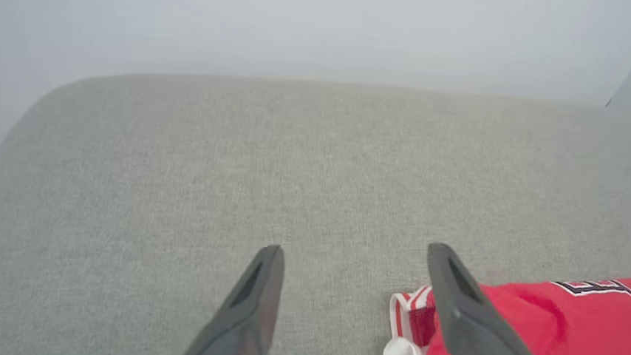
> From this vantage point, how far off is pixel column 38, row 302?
Somewhere near 26.7 centimeters.
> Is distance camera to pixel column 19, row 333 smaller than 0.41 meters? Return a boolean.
true
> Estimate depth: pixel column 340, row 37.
Approximately 63.3 centimeters.
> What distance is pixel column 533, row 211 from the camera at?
It's 33.4 centimeters away.
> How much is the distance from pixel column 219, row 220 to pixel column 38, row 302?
About 13.2 centimeters apart.
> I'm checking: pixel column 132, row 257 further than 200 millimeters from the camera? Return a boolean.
true
